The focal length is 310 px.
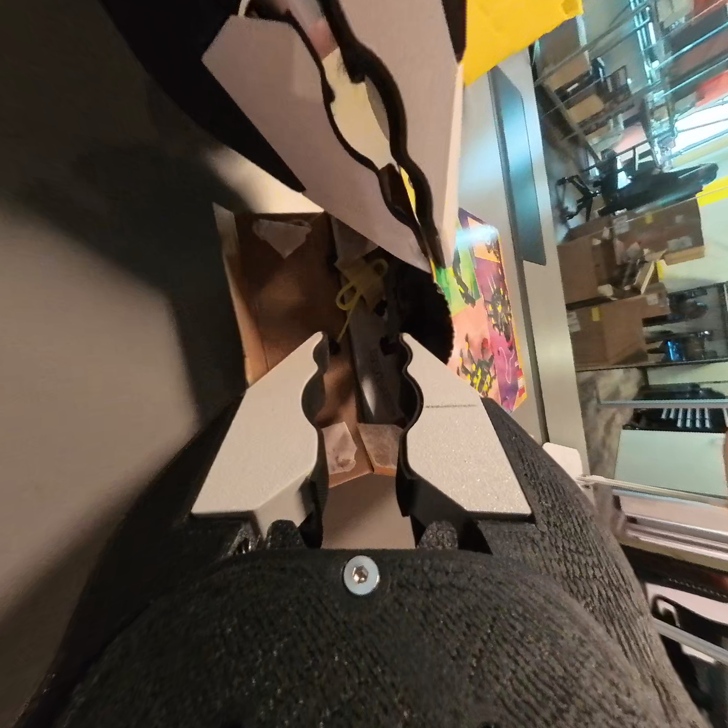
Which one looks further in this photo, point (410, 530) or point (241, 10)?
point (410, 530)

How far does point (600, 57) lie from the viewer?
3.164m

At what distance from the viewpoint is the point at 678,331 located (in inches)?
188.56

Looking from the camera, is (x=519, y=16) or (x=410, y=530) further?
(x=519, y=16)

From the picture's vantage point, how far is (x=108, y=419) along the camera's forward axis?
4.40 inches

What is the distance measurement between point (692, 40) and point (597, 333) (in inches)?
116.04

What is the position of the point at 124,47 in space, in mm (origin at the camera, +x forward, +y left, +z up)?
(127, 99, 132)

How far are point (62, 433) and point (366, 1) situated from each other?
15.8 cm

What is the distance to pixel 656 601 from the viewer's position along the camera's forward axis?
2253mm

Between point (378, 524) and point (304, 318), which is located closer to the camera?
point (304, 318)

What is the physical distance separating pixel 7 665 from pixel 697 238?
4.312 m

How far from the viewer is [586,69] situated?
2629 millimetres

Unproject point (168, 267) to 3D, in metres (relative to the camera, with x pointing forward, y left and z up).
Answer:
(0.129, 0.083, 0.041)

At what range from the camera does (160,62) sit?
0.082m

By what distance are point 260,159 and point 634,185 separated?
4.188 metres

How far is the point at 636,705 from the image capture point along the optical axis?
3.8 centimetres

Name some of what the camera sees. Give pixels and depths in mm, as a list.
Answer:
- grey post (516, 157): 412 mm
- colourful lego box (488, 315): 174 mm
- pale table (79, 354): 108 mm
- open cardboard box (283, 283): 154 mm

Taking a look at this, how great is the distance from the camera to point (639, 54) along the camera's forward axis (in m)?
3.198
